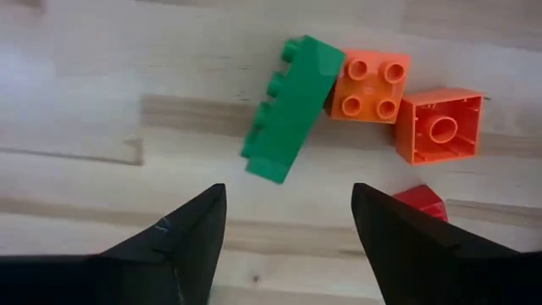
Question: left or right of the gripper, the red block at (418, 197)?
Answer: Right

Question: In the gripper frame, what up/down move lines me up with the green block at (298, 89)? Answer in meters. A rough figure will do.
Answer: Up 0.04m

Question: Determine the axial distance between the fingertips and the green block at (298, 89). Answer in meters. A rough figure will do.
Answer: 0.02m

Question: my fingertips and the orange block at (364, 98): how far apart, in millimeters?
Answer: 56mm

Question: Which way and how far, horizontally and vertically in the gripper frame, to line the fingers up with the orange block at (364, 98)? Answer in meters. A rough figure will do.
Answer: Right 0.03m, up 0.03m

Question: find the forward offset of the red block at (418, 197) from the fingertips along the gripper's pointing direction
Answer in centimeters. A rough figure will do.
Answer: 4cm

